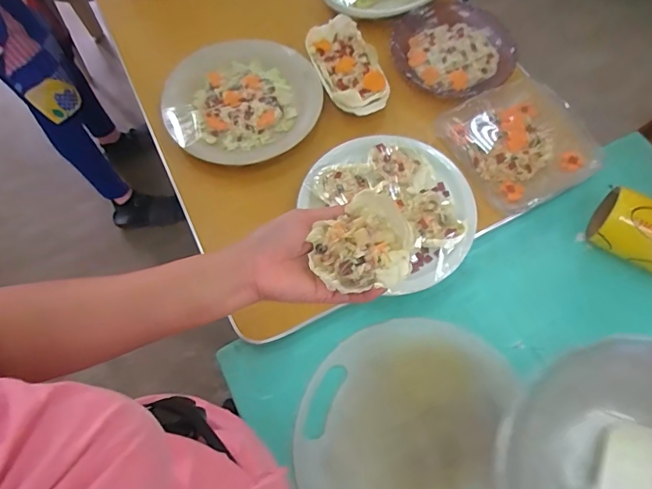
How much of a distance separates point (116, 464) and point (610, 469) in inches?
16.76

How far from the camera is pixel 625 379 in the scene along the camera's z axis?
1.317 feet

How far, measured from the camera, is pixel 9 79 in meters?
1.145

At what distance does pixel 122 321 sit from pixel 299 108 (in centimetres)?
47.7

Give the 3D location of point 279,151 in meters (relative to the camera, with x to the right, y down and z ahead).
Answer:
(-0.070, -0.141, 0.671)

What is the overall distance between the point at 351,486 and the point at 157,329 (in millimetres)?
326

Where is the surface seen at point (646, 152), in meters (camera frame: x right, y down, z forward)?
(0.534, -0.153, 0.682)

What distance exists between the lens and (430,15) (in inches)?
29.67

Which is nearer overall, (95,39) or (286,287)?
(286,287)

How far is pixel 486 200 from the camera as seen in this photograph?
0.628m

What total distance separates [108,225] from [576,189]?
1.694m

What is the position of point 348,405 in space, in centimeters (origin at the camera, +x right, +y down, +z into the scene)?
(3.0, 20.6, 55.7)

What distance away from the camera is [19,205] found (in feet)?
5.653

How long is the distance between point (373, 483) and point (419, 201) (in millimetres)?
367

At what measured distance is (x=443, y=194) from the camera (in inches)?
24.78

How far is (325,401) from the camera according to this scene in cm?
56.4

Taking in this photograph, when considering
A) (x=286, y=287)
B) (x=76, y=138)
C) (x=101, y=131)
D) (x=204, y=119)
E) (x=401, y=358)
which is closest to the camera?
(x=286, y=287)

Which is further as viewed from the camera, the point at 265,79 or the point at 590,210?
the point at 265,79

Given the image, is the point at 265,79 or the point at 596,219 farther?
the point at 265,79

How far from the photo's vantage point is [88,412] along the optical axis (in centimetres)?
22.3

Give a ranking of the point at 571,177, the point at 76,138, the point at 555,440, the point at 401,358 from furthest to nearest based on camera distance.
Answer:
1. the point at 76,138
2. the point at 571,177
3. the point at 401,358
4. the point at 555,440

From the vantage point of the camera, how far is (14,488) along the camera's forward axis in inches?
7.15

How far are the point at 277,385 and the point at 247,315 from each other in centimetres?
10.0
